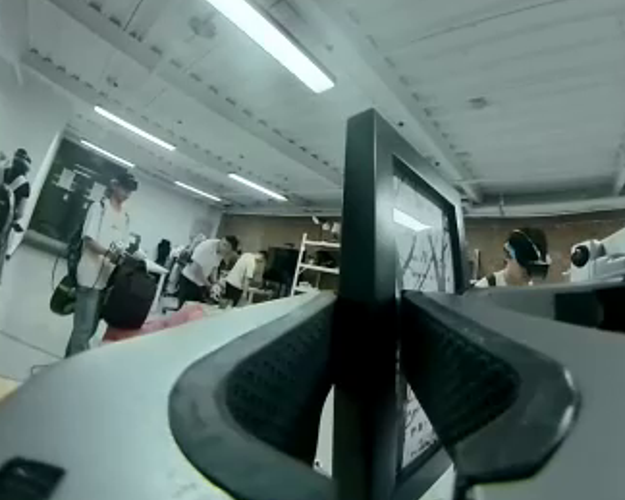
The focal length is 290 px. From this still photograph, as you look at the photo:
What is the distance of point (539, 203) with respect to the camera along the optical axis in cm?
324.7

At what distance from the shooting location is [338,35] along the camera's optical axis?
1473 millimetres

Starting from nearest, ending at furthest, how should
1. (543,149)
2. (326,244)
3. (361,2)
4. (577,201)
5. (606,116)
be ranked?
(361,2), (606,116), (543,149), (577,201), (326,244)

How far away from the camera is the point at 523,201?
135.56 inches

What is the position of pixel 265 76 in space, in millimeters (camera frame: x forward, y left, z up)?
(2426, 504, 1596)

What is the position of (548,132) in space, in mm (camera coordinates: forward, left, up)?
(2063, -2260, 996)

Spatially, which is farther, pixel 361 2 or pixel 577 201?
pixel 577 201

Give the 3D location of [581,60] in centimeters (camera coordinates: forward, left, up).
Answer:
(118.2, -185.6, 118.1)

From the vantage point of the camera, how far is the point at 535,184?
3194 millimetres

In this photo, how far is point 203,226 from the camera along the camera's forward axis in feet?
21.790

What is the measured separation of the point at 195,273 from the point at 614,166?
513.2cm

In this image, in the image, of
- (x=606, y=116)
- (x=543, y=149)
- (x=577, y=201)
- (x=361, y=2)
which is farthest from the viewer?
(x=577, y=201)

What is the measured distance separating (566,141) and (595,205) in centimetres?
132.2

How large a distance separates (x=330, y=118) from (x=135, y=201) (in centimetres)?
493.3

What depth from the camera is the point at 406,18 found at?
1.380 metres

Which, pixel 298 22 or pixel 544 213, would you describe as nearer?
pixel 298 22

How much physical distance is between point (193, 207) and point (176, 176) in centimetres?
88.0

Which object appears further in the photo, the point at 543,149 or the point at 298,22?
the point at 543,149

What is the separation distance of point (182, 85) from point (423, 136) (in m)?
2.535

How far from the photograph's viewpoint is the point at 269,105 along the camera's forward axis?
115.76 inches

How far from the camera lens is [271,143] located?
3.564m

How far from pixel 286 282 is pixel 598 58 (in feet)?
18.712

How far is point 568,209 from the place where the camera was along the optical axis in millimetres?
2962
